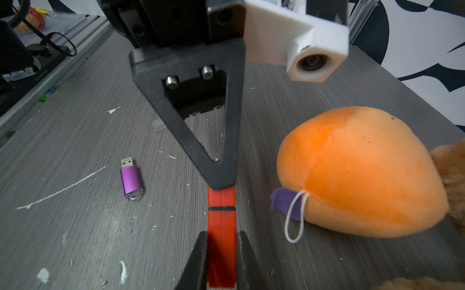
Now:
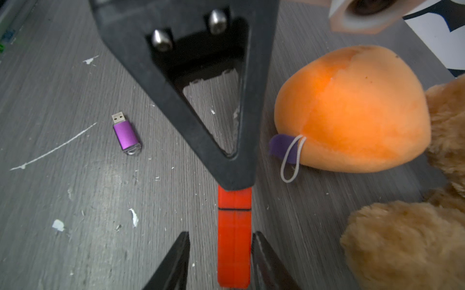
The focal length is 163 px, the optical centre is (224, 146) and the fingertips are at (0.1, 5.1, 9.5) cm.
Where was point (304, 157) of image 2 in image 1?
[309, 215]
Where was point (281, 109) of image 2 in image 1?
[283, 162]
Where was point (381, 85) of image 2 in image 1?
[380, 145]
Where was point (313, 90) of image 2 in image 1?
[312, 146]
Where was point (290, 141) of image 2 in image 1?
[293, 195]
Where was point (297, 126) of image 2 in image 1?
[299, 181]
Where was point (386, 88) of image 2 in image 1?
[386, 148]
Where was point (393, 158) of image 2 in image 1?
[408, 224]
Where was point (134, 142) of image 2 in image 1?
[138, 187]
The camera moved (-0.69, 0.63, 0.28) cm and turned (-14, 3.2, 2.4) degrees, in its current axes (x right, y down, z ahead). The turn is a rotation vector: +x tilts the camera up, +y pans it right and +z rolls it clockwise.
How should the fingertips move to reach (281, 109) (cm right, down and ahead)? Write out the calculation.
Same point in image 1: (283, 162)
Lens distortion: small, but non-square pixels can throw off triangulation
Estimated depth ≈ 15.6 cm
Right of the camera ≈ 5.5 cm
Down from the camera ≈ -3.3 cm
From the fingertips = (right, down, depth) − fingertips = (5.5, -3.3, 15.6) − (0.1, 5.1, 9.5) = (5.4, -8.4, 6.1) cm
Between the fingers? no
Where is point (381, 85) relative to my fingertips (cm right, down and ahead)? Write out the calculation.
Same point in image 1: (380, 145)
Lens distortion: small, but non-square pixels can throw off triangulation
Estimated depth ≈ 11.4 cm
Right of the camera ≈ 11.1 cm
Down from the camera ≈ -4.0 cm
From the fingertips = (right, down, depth) − fingertips = (11.1, -4.0, 11.4) − (0.1, 5.1, 9.5) = (11.0, -9.1, 1.9) cm
Between the fingers? no
